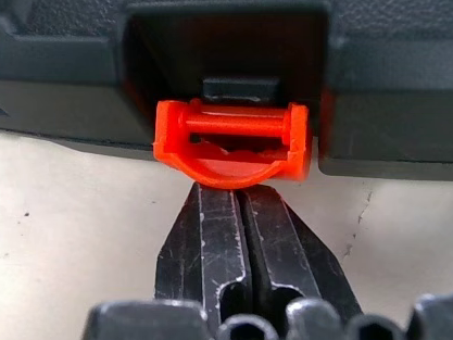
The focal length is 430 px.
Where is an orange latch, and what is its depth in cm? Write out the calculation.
Position in the image: (228, 147)
Edges: (155, 141), (310, 148)
Size in the image = √((310 - 155)² + (148 - 141)²) = 155 px
Physical size ≈ 2.8 cm
Depth = focal length × physical size / size in the image = 430 × 2.8 / 155 = 7.8 cm
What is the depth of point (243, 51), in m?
0.073
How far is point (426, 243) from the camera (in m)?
0.097
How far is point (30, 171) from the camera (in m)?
0.138
